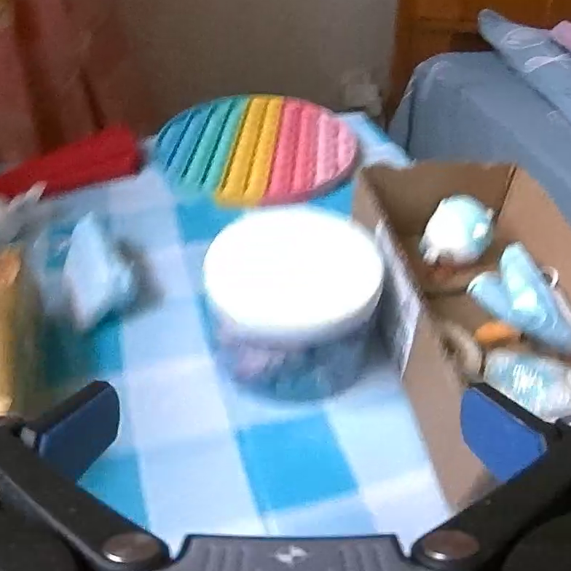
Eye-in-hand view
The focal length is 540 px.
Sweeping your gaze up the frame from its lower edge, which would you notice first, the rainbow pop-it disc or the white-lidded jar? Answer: The white-lidded jar.
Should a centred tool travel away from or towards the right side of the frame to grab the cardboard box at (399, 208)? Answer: Towards.
